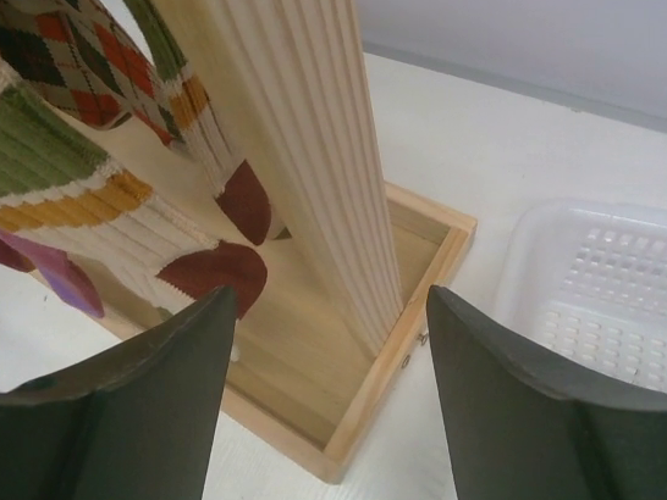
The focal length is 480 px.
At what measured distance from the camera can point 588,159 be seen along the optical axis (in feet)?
1.543

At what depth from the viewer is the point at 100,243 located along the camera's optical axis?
7.19 inches

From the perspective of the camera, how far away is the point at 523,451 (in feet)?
0.249

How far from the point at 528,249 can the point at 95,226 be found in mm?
272

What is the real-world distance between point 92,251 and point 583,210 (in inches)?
12.10

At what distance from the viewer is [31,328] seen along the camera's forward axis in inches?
19.04

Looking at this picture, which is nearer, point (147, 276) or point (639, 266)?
point (147, 276)

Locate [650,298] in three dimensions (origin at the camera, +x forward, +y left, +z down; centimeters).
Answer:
(36.6, -24.5, 3.7)

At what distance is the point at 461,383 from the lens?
4.45 inches

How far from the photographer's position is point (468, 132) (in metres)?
0.509

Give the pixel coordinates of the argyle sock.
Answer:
[50, 35]

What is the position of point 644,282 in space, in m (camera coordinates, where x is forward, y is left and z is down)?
(0.356, -0.234, 0.024)

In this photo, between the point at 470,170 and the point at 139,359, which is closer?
the point at 139,359

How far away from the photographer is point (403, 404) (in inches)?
15.29

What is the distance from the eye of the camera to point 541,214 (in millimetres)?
336

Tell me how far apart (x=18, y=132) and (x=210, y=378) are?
89mm

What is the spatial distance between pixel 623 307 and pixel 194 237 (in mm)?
351

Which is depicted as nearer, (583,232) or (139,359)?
(139,359)
